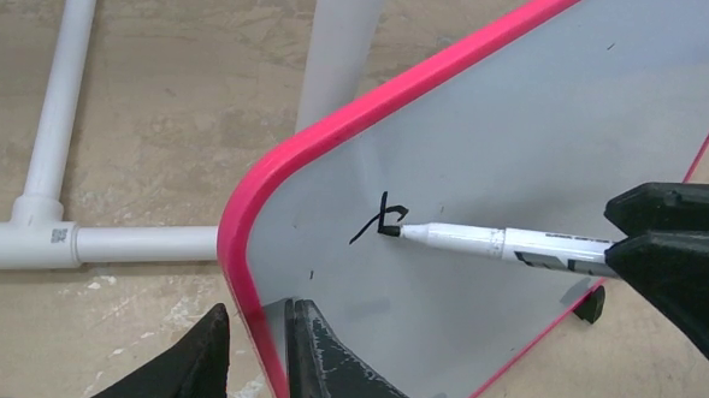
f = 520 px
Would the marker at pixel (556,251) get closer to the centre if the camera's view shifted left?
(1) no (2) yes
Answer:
1
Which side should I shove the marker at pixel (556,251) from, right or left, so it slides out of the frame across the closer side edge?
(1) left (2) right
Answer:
1
